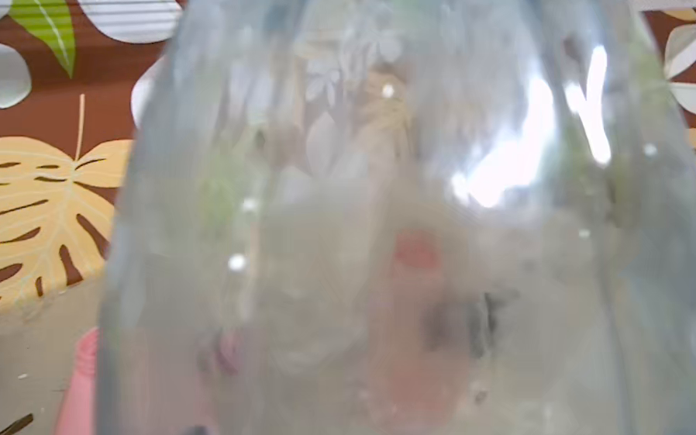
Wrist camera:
[INFO] point x=5, y=358 depth (from camera) (inches): 19.2
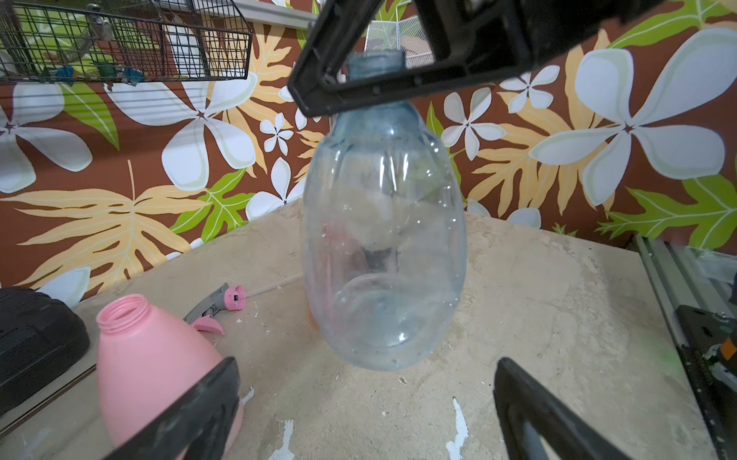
[INFO] point x=334, y=20 depth (from camera) (inches): 3.8
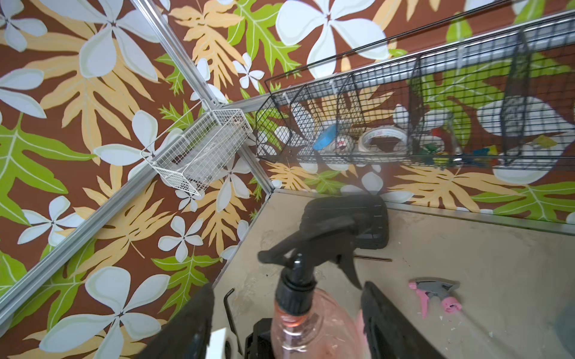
[INFO] the grey-and-pink nozzle at x=435, y=292 depth (from camera) (inches): 16.7
